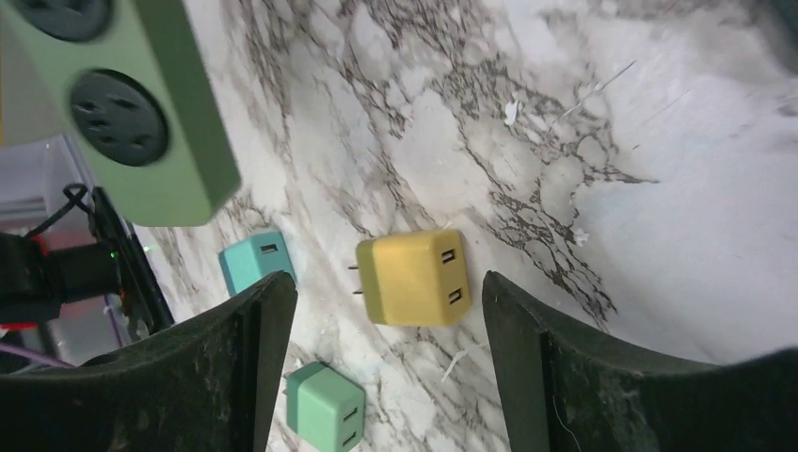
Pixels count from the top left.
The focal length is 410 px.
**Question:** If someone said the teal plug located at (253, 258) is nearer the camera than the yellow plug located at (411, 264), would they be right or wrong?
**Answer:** wrong

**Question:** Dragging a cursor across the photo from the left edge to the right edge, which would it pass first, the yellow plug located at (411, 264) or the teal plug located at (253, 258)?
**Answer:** the teal plug

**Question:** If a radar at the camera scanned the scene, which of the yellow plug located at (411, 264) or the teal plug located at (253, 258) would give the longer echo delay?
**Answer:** the teal plug

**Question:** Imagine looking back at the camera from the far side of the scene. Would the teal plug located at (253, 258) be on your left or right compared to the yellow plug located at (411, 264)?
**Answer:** right

